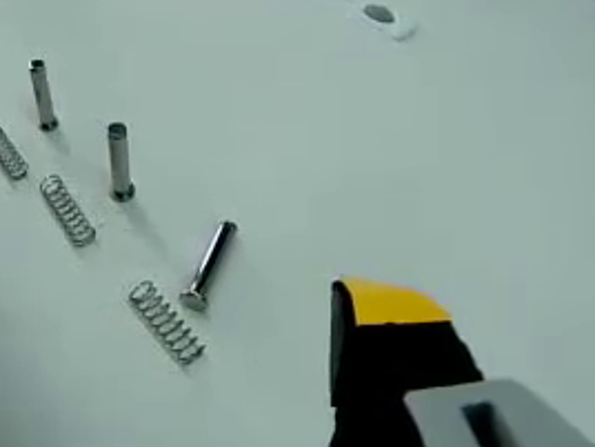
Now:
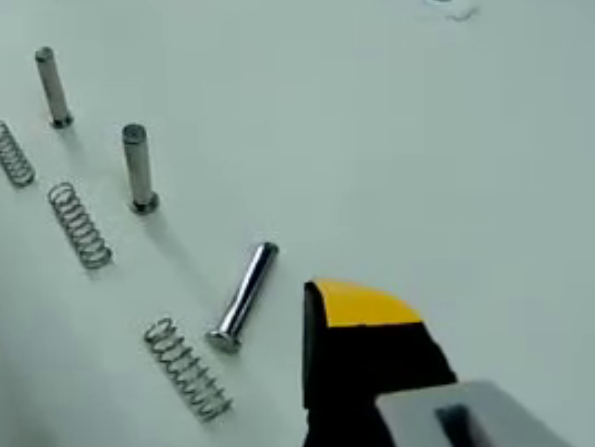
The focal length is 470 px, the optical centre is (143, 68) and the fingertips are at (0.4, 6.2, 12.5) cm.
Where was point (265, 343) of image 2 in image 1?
[226, 301]
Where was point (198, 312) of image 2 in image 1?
[173, 277]
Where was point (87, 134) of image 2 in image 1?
[72, 135]
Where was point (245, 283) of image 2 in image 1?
[208, 254]
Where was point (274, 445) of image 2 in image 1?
[243, 391]
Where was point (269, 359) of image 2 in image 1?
[232, 314]
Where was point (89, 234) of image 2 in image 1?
[76, 218]
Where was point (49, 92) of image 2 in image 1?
[40, 98]
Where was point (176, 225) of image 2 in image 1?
[149, 211]
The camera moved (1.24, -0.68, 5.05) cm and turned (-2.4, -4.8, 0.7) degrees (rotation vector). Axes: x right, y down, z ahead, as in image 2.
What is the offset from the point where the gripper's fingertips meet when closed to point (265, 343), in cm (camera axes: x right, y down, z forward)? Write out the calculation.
In image 1: (226, 301)
Lens distortion: too large to triangulate
Depth by eye ≈ 18.2 cm
Right of the camera ≈ 5.5 cm
Down from the camera ≈ 12.5 cm
From the fingertips = (right, down, depth) − fingertips = (5.5, 12.5, 18.2) − (0.4, 6.2, 12.5) = (5.1, 6.3, 5.7) cm
Would the fingertips close on that exact spot? no
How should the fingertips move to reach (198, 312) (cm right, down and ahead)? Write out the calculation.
In image 1: (173, 277)
Lens distortion: too large to triangulate
Depth by eye ≈ 20.0 cm
Right of the camera ≈ 2.6 cm
Down from the camera ≈ 11.6 cm
From the fingertips = (right, down, depth) − fingertips = (2.6, 11.6, 20.0) − (0.4, 6.2, 12.5) = (2.2, 5.4, 7.5) cm
Would the fingertips close on that exact spot? no
